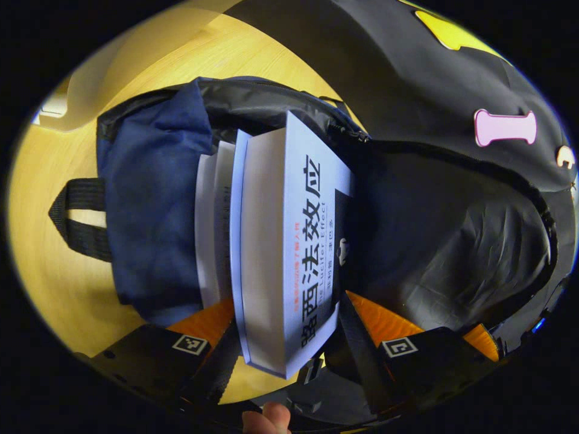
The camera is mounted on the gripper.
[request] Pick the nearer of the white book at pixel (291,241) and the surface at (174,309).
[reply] the white book at pixel (291,241)
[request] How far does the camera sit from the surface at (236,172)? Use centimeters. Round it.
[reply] 8 cm
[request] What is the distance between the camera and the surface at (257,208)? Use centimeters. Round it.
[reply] 8 cm
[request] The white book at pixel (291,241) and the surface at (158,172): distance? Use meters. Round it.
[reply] 0.12 m
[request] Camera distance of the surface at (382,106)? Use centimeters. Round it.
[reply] 37 cm
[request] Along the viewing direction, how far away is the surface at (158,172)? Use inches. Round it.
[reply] 5 in
